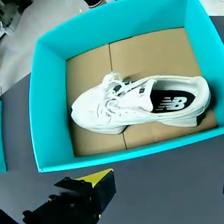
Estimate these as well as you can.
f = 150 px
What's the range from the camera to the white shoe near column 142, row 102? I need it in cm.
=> around 22.3 centimeters
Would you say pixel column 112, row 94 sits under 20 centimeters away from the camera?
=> nope
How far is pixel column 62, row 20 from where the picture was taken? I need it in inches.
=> around 67.3 inches
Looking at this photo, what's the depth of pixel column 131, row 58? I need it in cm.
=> around 36.8 centimeters
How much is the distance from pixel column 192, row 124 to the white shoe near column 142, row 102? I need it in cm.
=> around 13.7 centimeters
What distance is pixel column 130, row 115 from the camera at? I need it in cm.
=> around 23.8 centimeters
